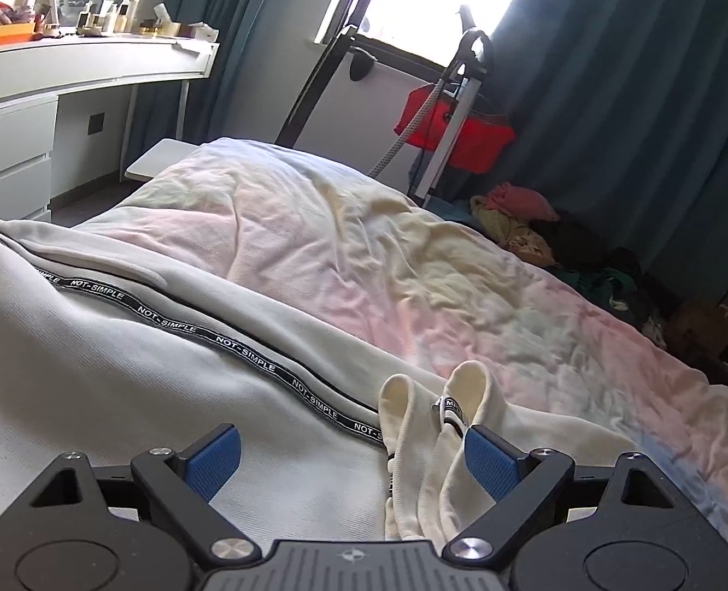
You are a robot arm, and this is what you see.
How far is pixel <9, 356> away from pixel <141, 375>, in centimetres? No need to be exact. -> 7 centimeters.
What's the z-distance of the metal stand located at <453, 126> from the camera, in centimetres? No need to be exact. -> 113 centimeters.
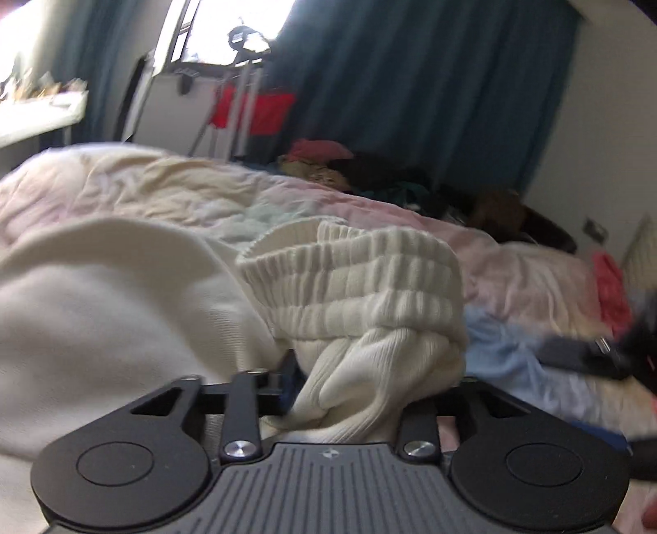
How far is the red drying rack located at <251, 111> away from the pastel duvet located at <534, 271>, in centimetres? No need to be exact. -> 114 centimeters.
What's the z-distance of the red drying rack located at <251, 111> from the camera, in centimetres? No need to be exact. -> 107 centimeters.
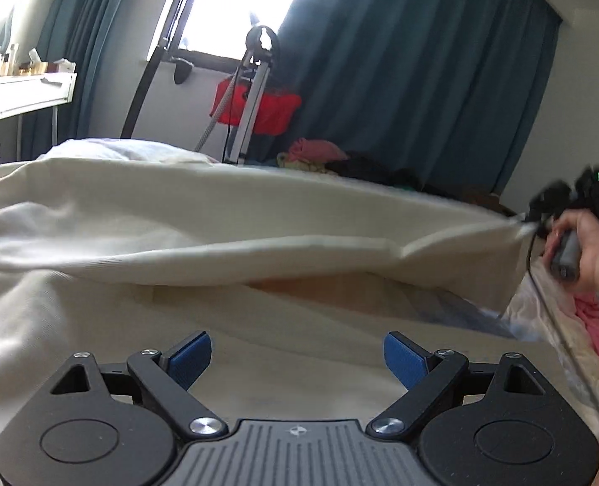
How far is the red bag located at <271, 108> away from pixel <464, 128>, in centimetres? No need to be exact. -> 127 centimeters.
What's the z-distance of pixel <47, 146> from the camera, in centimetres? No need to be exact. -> 129 centimeters.
